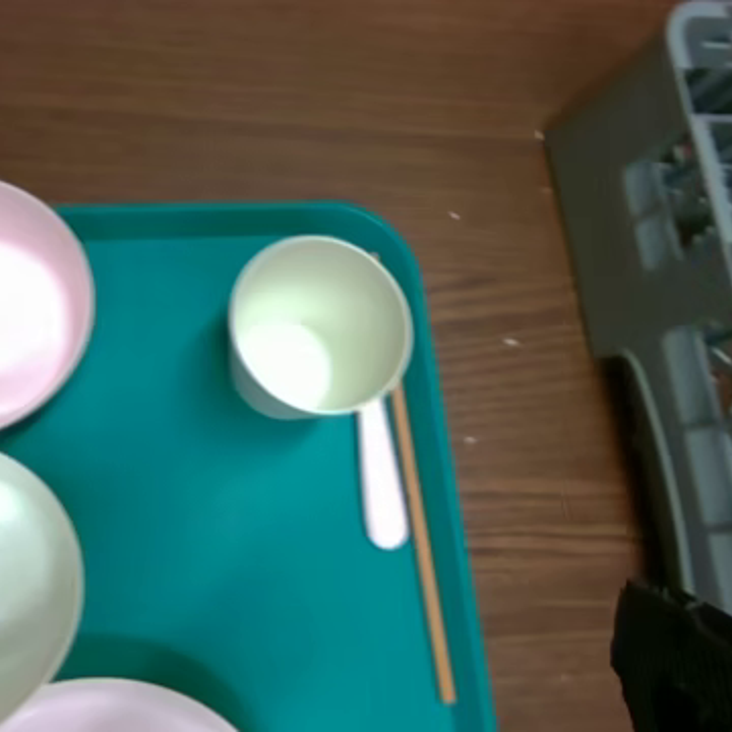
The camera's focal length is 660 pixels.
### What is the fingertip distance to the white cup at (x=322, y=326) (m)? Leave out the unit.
0.261

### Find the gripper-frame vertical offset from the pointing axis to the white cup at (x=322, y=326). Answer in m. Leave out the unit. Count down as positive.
0.062

